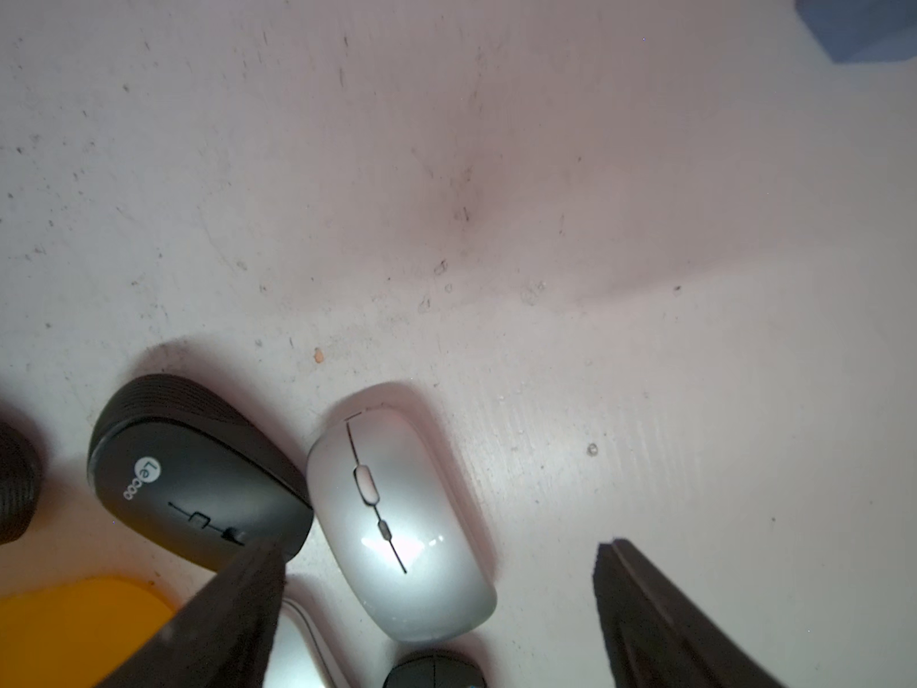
After releasing the silver mouse at <383, 507>, which way in the camera image should the wrist move to get to the black mouse at <188, 474>, right or left?
Left
Which direction, as seen by the camera, would carry the black mouse at <188, 474> away from the silver mouse at <383, 507> rather than toward it: right or left?
Left
